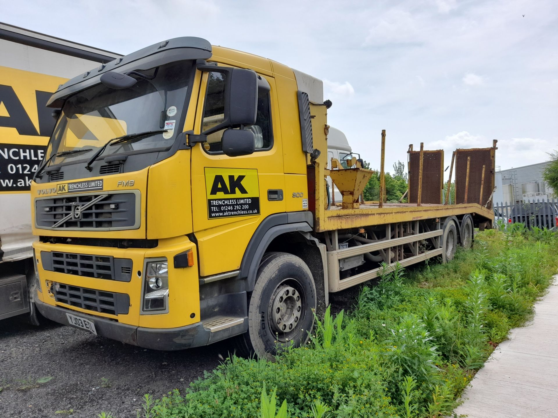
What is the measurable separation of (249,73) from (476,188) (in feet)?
28.3

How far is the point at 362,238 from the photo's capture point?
5.45 m

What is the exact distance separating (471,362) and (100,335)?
310 cm

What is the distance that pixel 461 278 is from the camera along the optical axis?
6.83 meters

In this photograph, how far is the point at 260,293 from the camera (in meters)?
3.51

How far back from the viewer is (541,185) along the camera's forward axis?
110 feet

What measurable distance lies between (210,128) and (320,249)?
5.94 feet

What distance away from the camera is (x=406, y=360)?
3064mm

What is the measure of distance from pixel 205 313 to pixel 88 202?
1.27 metres

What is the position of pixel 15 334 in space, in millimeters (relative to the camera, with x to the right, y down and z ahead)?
(-3165, 1508, 4914)

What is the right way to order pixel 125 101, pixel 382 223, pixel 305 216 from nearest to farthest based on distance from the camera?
pixel 125 101 → pixel 305 216 → pixel 382 223

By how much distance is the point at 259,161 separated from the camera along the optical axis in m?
3.65

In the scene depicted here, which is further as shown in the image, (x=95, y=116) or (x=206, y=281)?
(x=95, y=116)

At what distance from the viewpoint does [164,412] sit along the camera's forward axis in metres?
2.58

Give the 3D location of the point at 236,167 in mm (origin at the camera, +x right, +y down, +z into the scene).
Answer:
(-356, -347, 3420)

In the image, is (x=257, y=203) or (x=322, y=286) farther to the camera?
(x=322, y=286)

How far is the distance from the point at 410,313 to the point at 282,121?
242 cm

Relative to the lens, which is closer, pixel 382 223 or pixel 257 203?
pixel 257 203

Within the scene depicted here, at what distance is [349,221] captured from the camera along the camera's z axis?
15.6 feet

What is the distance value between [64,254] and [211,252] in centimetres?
135

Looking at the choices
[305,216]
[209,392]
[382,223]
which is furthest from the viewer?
[382,223]

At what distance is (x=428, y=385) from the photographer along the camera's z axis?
117 inches

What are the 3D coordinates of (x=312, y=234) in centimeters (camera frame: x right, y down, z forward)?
(36, 27, 438)
